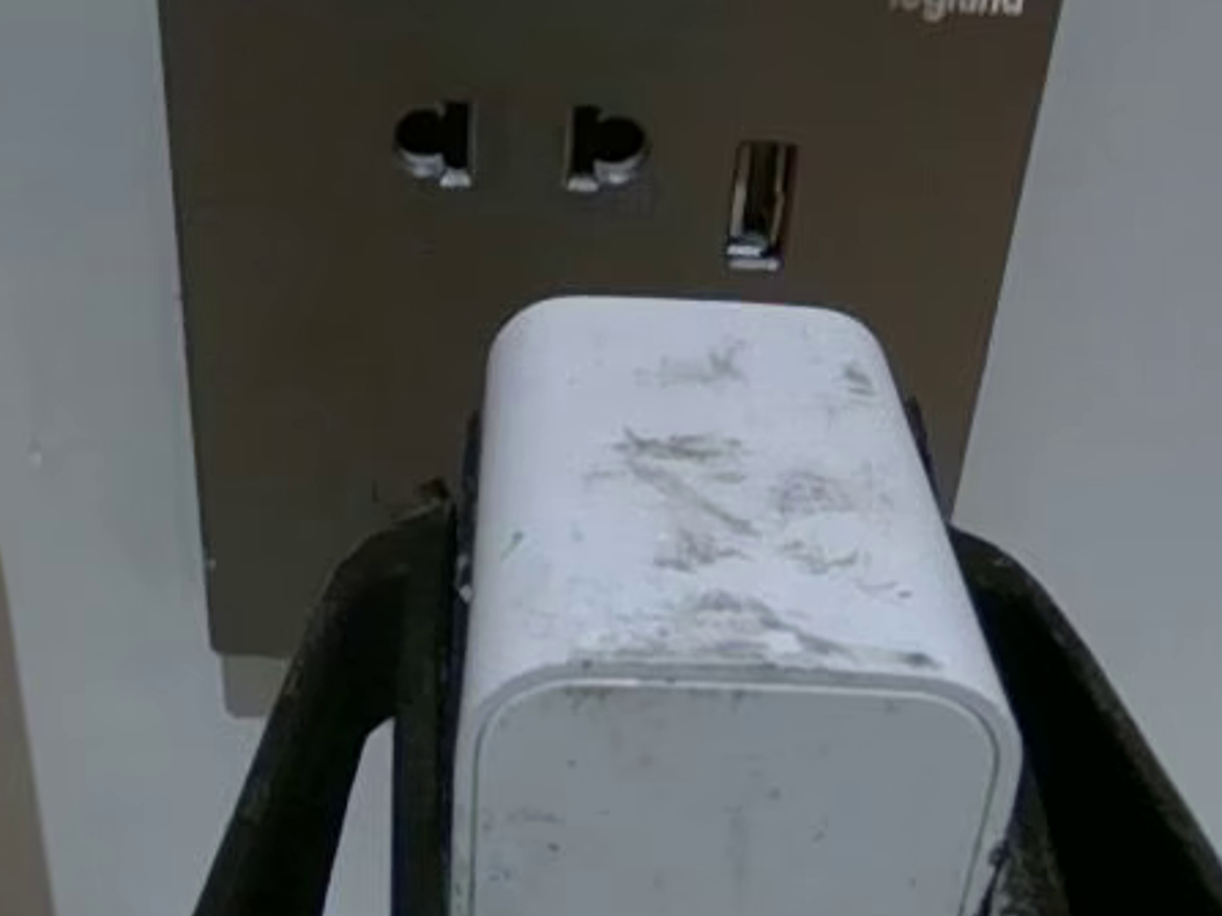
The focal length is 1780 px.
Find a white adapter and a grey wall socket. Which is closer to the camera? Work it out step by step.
White adapter: at (723, 794), depth ~ 9.5 cm
Grey wall socket: at (304, 384), depth ~ 18.8 cm
Comparison: 9.5 < 18.8
Answer: white adapter
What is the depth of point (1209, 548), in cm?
21.2
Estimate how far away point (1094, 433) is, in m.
0.203
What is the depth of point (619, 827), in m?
0.096
